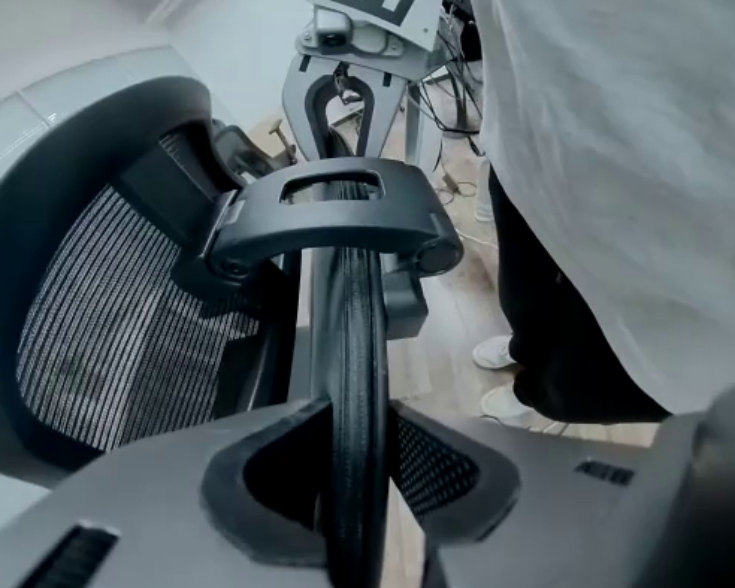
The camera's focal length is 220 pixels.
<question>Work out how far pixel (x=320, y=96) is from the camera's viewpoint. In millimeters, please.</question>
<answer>173</answer>
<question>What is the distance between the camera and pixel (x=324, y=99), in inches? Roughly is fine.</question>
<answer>7</answer>
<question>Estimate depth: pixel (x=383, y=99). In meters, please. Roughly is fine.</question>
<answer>0.16</answer>
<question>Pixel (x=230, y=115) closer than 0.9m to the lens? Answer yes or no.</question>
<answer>no</answer>
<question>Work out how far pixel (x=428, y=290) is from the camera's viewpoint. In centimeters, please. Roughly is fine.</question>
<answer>104</answer>
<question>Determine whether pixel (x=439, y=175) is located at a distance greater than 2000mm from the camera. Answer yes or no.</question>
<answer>no</answer>
